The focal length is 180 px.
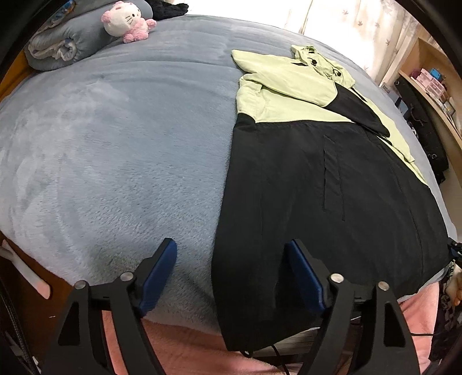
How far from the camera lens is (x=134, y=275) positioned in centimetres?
7.0

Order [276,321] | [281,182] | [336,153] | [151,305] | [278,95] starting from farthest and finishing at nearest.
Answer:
[278,95] → [336,153] → [281,182] → [276,321] → [151,305]

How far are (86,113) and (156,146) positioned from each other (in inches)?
5.55

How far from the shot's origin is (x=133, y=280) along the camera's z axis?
0.068m

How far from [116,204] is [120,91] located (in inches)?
7.69

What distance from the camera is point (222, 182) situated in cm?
14.5

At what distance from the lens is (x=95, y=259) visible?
0.096 m

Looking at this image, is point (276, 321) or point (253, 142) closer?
point (276, 321)

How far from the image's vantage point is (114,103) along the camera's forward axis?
0.180 meters

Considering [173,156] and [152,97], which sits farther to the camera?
[152,97]

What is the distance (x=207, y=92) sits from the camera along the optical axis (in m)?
0.215

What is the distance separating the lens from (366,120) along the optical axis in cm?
28.6

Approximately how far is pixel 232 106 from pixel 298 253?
186 millimetres

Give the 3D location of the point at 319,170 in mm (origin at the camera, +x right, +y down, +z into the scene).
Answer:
(92, -25, 165)

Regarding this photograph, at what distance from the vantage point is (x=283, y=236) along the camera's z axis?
0.400ft

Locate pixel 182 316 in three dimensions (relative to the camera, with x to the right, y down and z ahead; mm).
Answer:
(-31, 80, 96)

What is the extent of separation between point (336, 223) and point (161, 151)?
169mm
